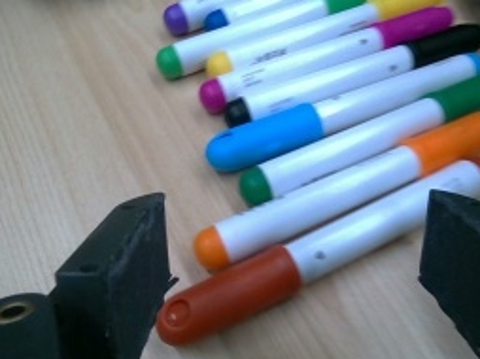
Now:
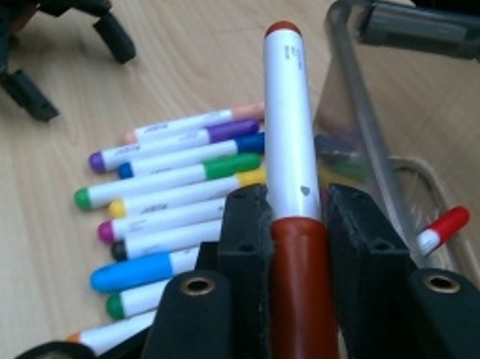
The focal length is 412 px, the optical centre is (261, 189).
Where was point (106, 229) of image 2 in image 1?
[212, 88]
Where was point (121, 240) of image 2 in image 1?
[238, 98]
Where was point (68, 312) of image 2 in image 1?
[185, 205]
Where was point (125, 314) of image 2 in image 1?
[273, 193]
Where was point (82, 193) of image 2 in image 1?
[166, 53]
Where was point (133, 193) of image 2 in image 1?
[235, 43]
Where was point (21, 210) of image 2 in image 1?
[90, 92]
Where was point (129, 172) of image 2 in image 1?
[222, 21]
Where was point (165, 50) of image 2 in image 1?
out of view
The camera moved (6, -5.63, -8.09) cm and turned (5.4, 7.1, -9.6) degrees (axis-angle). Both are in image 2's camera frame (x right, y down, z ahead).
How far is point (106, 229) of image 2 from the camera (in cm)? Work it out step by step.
Same point in image 1: (212, 88)
Lens distortion: small
With the camera's turn undone = (212, 88) rotated by (-5.4, -7.1, 9.6) degrees = (175, 116)
Parallax in y = 116 - 229 = -113 px
Pixels from centre = 116 - 189 = -73 px
Depth = (focal length * move down - pixels from centre * move ahead) / parallax = (412 * (-5.63) - (-73) * (-8.09)) / (-113) = (-2319.56 - 590.57) / (-113) = -2910.13 / (-113) = 25.8 cm
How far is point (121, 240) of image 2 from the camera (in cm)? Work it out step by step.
Same point in image 1: (238, 98)
Lens distortion: small
With the camera's turn undone = (238, 98) rotated by (-5.4, -7.1, 9.6) degrees = (200, 130)
Parallax in y = 130 - 240 = -110 px
Pixels from centre = 130 - 189 = -59 px
Depth = (focal length * move down - pixels from centre * move ahead) / parallax = (412 * (-5.63) - (-59) * (-8.09)) / (-110) = (-2319.56 - 477.31) / (-110) = -2796.87 / (-110) = 25.4 cm
